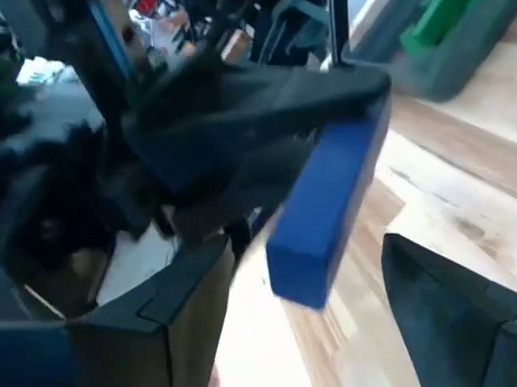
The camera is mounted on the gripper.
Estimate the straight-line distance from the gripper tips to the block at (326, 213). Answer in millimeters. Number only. 24
